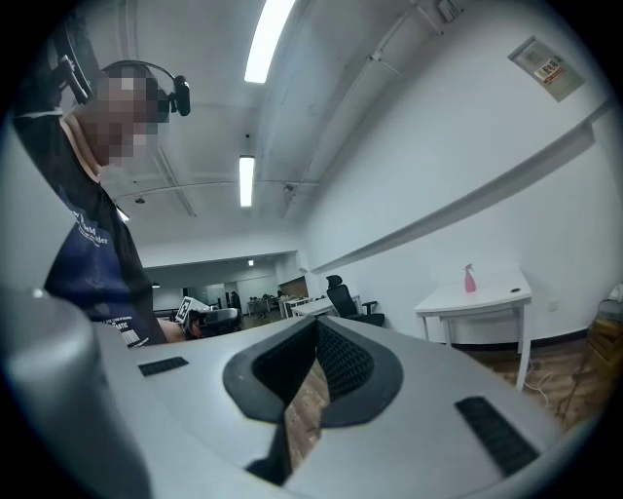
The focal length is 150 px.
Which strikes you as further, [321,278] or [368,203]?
[321,278]

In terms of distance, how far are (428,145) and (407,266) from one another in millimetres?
1416

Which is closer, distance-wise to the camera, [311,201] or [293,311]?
[293,311]

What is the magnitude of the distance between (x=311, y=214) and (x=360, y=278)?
202.8 cm

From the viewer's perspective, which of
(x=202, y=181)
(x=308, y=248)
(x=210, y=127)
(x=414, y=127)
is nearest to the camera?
(x=414, y=127)

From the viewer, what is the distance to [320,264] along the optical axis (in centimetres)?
342.6

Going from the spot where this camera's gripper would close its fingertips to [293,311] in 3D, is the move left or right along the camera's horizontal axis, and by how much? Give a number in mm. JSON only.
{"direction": "left", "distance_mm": 439}

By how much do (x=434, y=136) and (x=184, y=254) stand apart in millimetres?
5049

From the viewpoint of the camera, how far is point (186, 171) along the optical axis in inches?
85.75

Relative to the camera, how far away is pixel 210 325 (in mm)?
315

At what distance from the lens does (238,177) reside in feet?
9.207

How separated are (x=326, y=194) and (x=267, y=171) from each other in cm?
132.7

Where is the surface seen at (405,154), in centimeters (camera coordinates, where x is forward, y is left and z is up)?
(136.2, -102.6, 105.9)

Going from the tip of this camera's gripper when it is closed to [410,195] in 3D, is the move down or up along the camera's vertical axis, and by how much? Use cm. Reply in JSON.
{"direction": "up", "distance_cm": 62.4}

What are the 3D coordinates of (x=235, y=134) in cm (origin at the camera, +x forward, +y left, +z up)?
(191.1, 133.6, 186.4)

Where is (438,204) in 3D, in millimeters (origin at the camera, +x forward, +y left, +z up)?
(1143, -1182, 414)

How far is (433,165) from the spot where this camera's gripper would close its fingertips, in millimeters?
1773

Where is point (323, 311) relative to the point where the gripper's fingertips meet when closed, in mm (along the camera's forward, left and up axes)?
(2114, -136, -966)

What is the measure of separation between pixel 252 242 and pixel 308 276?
1.842 m

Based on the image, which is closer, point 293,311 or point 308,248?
point 293,311

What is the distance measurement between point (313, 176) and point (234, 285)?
4688 millimetres

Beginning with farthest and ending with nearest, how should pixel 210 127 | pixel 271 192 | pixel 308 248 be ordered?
pixel 308 248
pixel 271 192
pixel 210 127

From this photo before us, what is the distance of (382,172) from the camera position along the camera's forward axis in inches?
66.77

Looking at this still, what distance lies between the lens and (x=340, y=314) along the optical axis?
6.584ft

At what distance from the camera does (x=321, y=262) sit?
338.9cm

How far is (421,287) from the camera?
60.05 inches

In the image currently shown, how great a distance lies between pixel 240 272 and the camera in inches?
202.67
